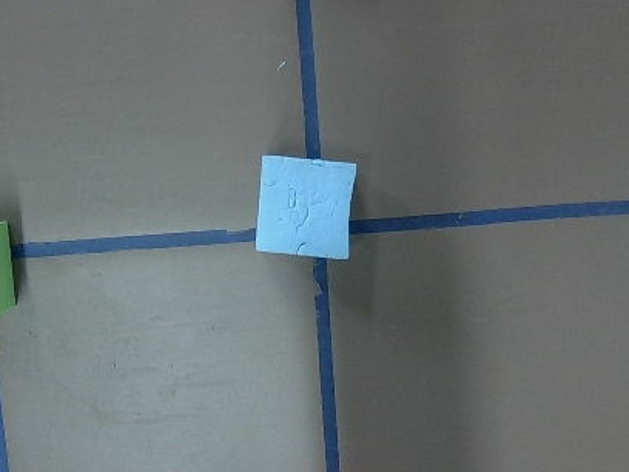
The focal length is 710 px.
<question>Along the viewing direction, how far away is the spot at pixel column 575, row 324 in m?</question>
<answer>I'd say 0.521 meters.</answer>
<question>What depth does the camera see the spot at pixel column 210, row 406 at in m?</question>
<answer>It's 0.513 meters away.</answer>
<question>Give the depth of the spot at pixel column 458, row 306 relative to the camera. Use m.</question>
<answer>It's about 0.516 meters away.</answer>
<question>Along the viewing direction, how far away is the spot at pixel column 117, row 461 in m?</question>
<answer>Depth: 0.513 meters.</answer>
<question>From this vantage point, how far off is the spot at pixel column 512, row 26 in m?</question>
<answer>About 0.502 meters.</answer>
<question>Depth estimate for the spot at pixel column 400, row 446, please. Use m.</question>
<answer>The camera is 0.522 meters from the spot at pixel column 400, row 446.</answer>
<question>Distance, the spot at pixel column 400, row 446 to the spot at pixel column 458, row 306 in m?</question>
<answer>Around 0.112 meters, point to point.</answer>
